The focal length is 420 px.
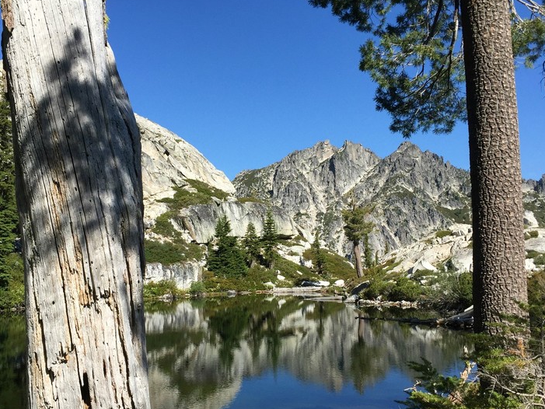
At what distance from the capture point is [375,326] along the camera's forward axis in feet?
62.7

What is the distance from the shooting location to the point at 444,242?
37.7m

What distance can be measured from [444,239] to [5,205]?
35.7m

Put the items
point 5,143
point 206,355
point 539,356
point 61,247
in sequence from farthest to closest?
point 5,143 > point 206,355 > point 539,356 > point 61,247

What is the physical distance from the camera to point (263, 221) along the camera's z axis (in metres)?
75.6

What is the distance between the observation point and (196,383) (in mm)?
10601

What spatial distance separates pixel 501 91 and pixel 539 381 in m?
2.87

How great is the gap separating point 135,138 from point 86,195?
15.5 inches

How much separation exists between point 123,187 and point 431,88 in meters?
6.30

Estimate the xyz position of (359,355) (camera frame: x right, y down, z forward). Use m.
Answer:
(2.70, 4.75, 13.34)

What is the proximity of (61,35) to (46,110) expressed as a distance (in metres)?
0.36

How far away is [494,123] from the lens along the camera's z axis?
4.32 meters

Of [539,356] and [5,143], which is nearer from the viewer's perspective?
[539,356]

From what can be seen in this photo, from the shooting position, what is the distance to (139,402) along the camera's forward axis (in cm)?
163

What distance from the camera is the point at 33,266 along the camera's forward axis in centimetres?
171

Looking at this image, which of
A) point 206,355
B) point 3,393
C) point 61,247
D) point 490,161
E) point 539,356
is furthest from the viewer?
point 206,355

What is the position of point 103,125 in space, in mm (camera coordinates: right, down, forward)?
(-747, -346, 1826)

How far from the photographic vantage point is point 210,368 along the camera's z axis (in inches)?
481

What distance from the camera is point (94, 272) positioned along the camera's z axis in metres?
1.66

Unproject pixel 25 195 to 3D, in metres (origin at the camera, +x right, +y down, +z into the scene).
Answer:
(-1.09, -0.04, 1.80)

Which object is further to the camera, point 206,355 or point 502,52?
point 206,355

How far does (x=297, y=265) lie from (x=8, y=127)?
44719mm

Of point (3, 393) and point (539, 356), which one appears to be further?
point (3, 393)
